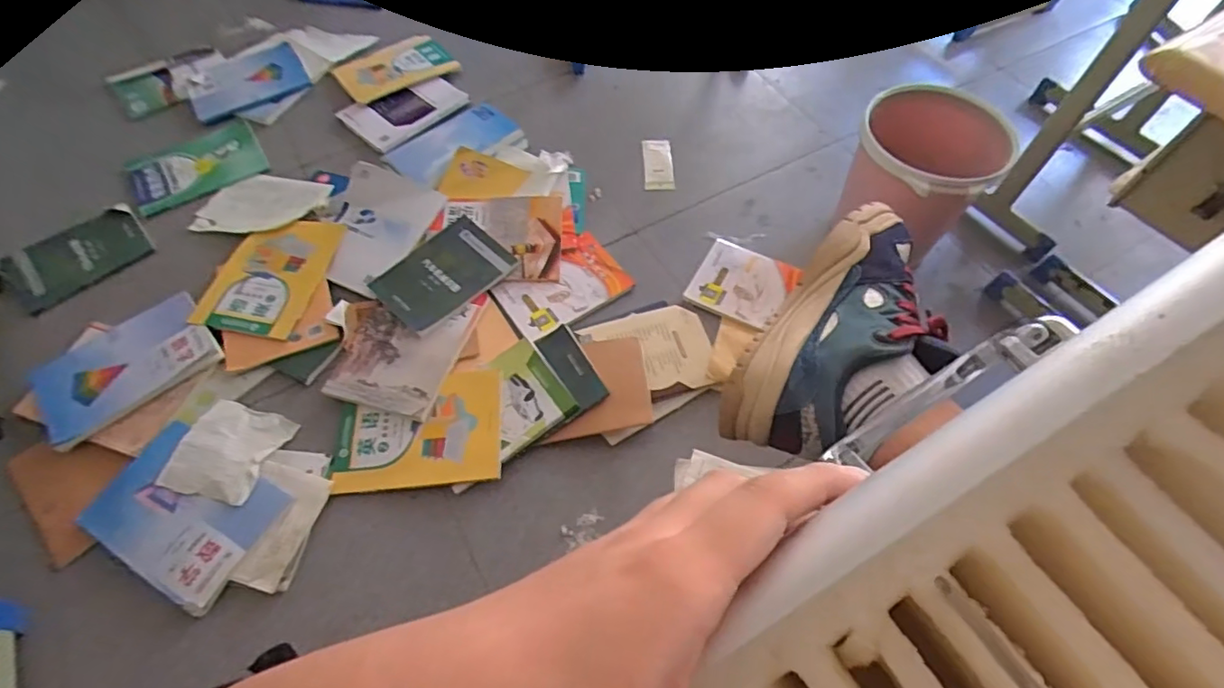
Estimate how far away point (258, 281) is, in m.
1.18
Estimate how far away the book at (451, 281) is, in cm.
117.7
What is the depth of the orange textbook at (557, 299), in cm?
116.7
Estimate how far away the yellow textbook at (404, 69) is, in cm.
152.3
